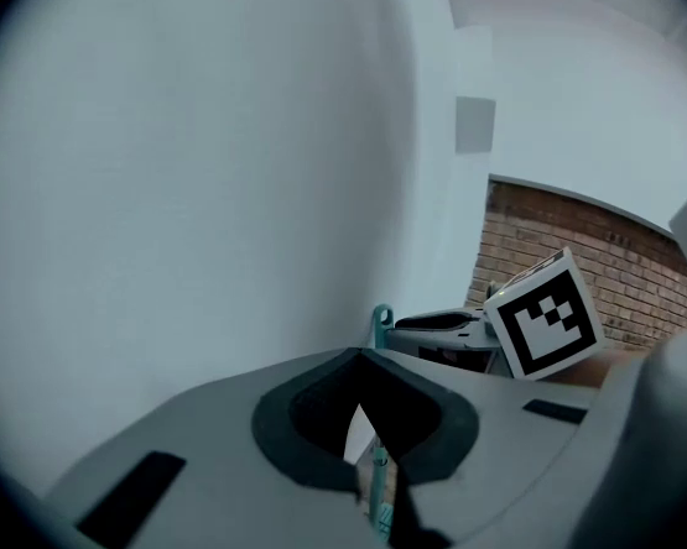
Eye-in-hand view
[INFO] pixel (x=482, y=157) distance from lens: 54.8 cm.
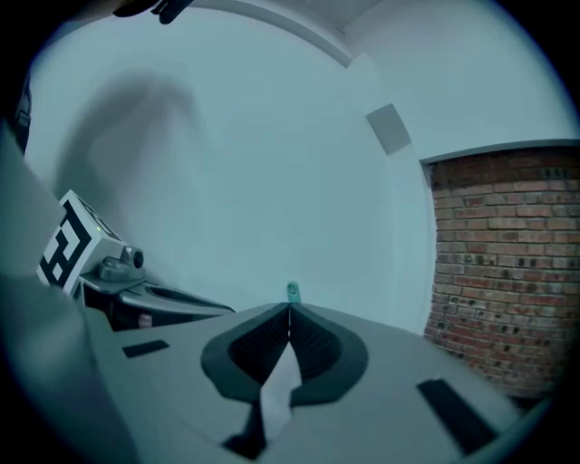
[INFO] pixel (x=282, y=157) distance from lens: 26.6 cm.
